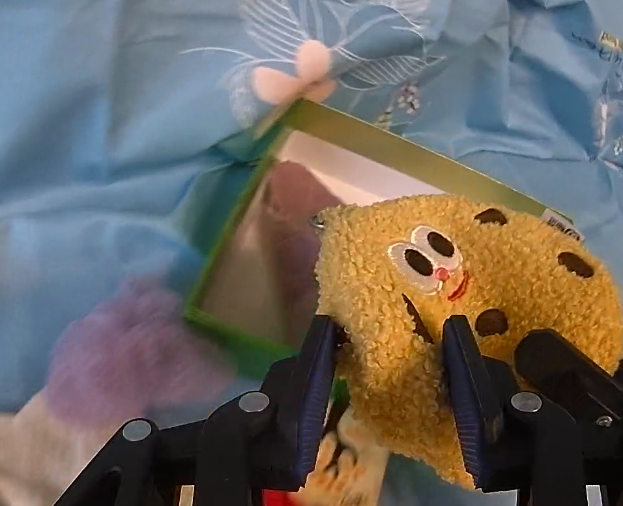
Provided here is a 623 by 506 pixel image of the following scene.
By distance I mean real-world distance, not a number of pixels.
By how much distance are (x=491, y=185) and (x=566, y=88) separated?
0.828 ft

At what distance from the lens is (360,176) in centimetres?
34.8

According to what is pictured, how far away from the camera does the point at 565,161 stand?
533 mm

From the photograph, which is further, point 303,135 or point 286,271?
point 303,135

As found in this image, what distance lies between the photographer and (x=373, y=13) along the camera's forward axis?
25.3 cm

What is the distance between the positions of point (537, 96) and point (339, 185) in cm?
32.1

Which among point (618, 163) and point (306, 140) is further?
point (618, 163)

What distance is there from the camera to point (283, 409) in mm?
82

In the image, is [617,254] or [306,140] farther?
[617,254]

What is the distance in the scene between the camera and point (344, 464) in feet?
0.678

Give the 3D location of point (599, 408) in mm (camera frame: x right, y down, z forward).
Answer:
(85, 51, 93)

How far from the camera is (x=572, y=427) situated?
61 millimetres

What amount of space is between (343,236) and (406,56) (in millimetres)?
221

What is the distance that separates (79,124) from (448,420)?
0.882 feet

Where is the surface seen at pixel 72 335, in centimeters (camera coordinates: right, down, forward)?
(-11.3, 3.9, 16.1)

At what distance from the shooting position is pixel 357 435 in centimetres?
21.8

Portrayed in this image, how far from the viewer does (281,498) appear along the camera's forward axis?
17.9 centimetres
